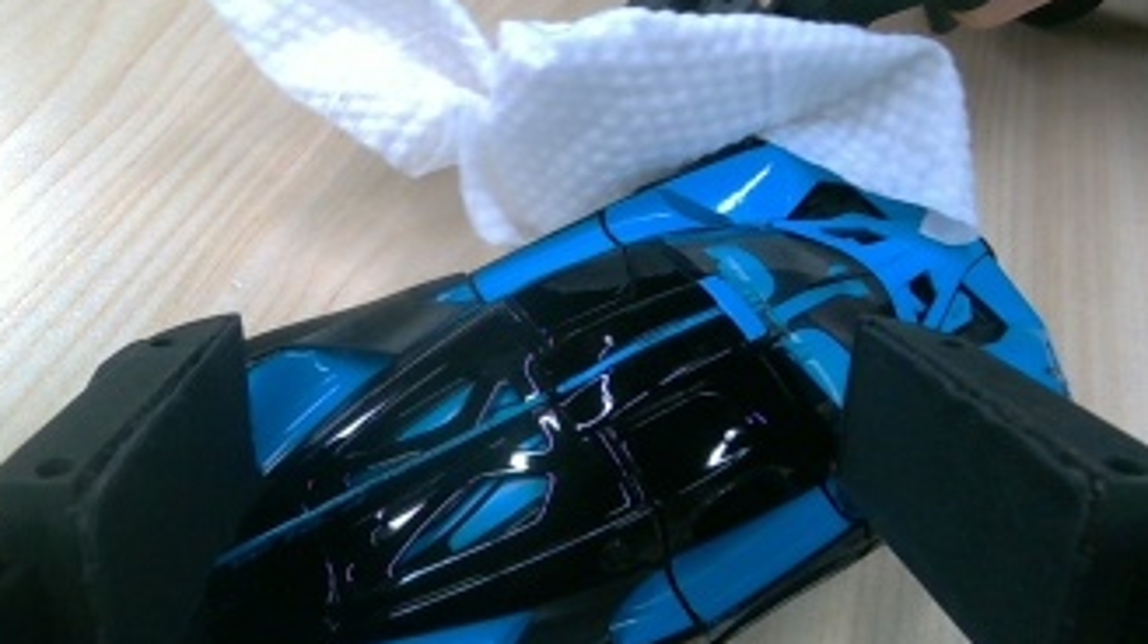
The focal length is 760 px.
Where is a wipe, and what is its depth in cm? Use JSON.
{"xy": [642, 103], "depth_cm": 12.3}
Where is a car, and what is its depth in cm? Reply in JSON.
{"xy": [554, 453], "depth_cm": 9.3}
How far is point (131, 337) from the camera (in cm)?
14.2
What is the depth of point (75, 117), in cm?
17.8
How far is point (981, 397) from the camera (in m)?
0.07
